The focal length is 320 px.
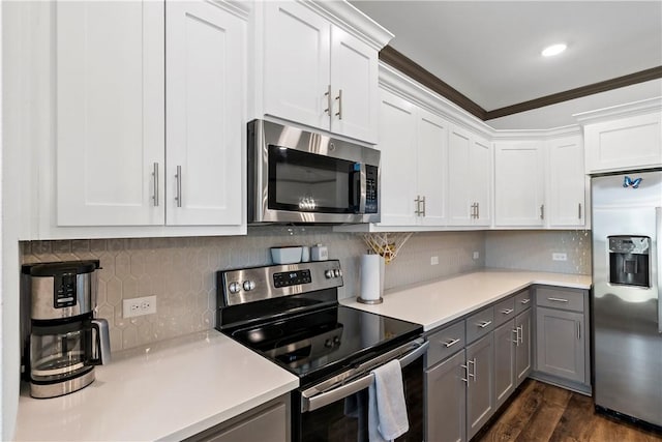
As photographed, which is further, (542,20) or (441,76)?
(441,76)

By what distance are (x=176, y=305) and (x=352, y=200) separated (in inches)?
38.5

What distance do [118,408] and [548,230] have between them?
12.4 feet

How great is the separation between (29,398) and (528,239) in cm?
410

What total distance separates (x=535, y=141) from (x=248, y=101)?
3068 millimetres

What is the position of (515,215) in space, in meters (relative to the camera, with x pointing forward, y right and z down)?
(3.26, 1.86, -0.05)

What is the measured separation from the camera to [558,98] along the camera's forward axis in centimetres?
323

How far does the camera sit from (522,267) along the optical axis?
3.64 meters

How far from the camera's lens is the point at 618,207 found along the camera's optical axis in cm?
235

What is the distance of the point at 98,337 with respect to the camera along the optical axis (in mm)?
1024

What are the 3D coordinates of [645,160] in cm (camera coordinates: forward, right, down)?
(237, 230, -44)

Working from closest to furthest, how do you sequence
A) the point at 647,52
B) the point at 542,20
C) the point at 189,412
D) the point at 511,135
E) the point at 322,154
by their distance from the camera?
the point at 189,412 < the point at 322,154 < the point at 542,20 < the point at 647,52 < the point at 511,135

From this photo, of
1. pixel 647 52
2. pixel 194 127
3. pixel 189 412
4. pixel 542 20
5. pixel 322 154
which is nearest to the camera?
pixel 189 412

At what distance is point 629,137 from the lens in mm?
2459

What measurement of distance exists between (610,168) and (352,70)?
7.32ft

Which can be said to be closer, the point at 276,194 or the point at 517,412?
the point at 276,194

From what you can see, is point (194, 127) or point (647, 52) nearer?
point (194, 127)

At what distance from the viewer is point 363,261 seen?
209 cm

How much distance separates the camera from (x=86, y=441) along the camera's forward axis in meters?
0.77

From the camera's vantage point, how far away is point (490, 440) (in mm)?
2172

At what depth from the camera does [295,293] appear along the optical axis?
1.76 metres

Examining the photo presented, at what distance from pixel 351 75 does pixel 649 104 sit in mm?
2324

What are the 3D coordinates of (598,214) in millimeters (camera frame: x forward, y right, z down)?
(2438, 2009, -47)
